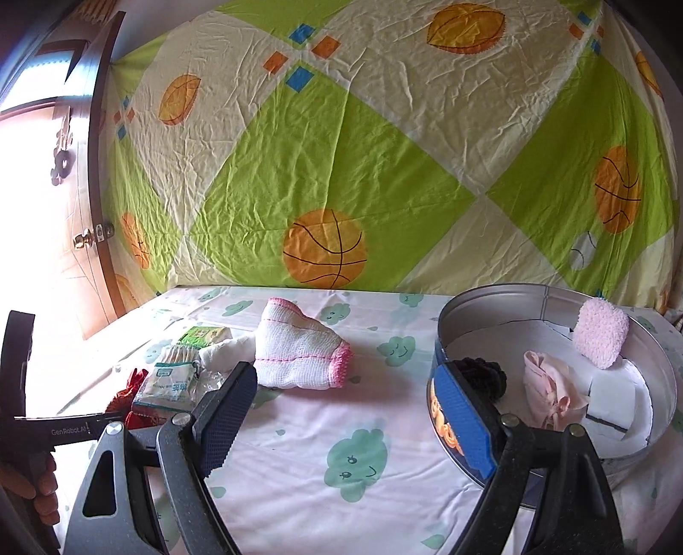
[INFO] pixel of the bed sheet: (299, 427)
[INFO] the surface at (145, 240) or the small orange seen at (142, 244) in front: Not in frame
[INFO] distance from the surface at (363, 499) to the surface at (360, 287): 35.8 cm
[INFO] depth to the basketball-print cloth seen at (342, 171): 35.9 cm
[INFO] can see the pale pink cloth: True
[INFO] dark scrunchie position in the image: (480, 378)
